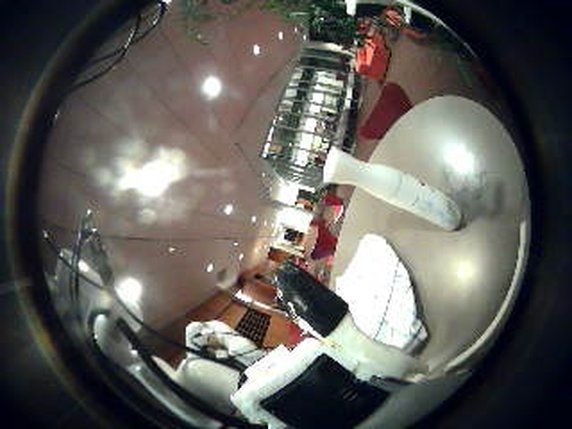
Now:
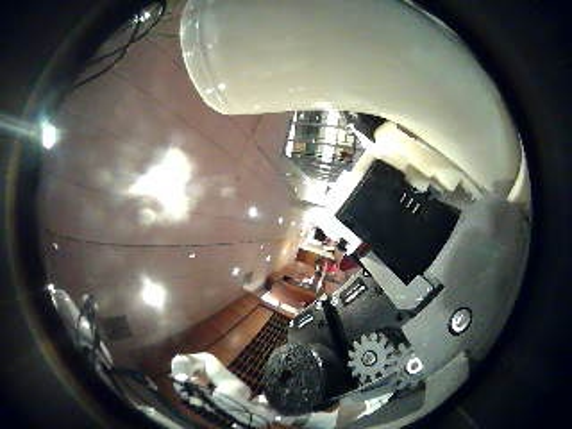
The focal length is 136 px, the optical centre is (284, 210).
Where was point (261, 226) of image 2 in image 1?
[237, 224]
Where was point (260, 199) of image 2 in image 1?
[237, 197]
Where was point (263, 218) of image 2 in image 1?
[239, 217]
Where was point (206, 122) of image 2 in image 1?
[194, 119]
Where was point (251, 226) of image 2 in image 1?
[227, 223]
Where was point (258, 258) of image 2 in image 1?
[231, 256]
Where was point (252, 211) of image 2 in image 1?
[229, 209]
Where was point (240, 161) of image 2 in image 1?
[221, 160]
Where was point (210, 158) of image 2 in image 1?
[193, 154]
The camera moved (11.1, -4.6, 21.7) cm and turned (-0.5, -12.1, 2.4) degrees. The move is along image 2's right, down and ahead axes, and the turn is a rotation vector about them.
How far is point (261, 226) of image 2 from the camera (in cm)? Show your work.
Same point in image 1: (237, 224)
Lens distortion: small
Corrected for the turn = (237, 224) rotated by (0.5, 12.1, -2.4) degrees = (268, 223)
Disparity in x = 268 - 261 = 7 px, too small to triangulate
Estimated depth: about 399.1 cm
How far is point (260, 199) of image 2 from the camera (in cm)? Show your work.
Same point in image 1: (237, 197)
Lens distortion: small
Corrected for the turn = (237, 197) rotated by (0.5, 12.1, -2.4) degrees = (267, 198)
Disparity in x = 267 - 260 = 7 px, too small to triangulate
Estimated depth: about 365.9 cm
